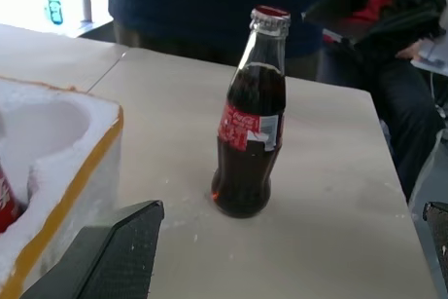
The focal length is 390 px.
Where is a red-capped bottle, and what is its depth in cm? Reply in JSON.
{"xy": [252, 122], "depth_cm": 29.8}
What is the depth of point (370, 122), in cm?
56.9
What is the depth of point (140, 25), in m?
0.687
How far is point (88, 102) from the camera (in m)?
0.265
